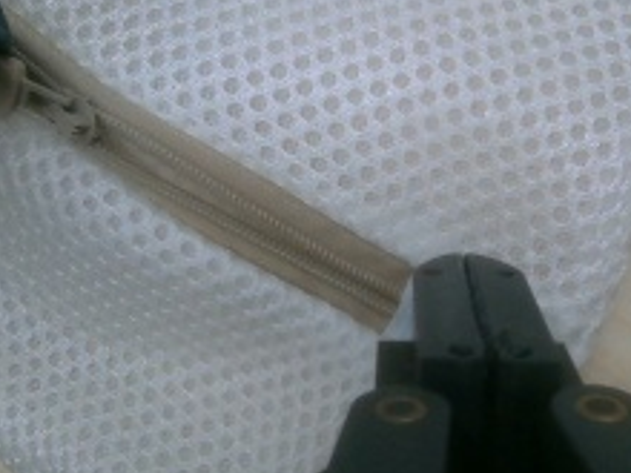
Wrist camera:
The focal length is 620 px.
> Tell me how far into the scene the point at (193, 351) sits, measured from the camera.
117 mm.
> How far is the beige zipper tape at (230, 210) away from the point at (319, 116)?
24 mm.
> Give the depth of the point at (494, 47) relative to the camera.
110 mm.
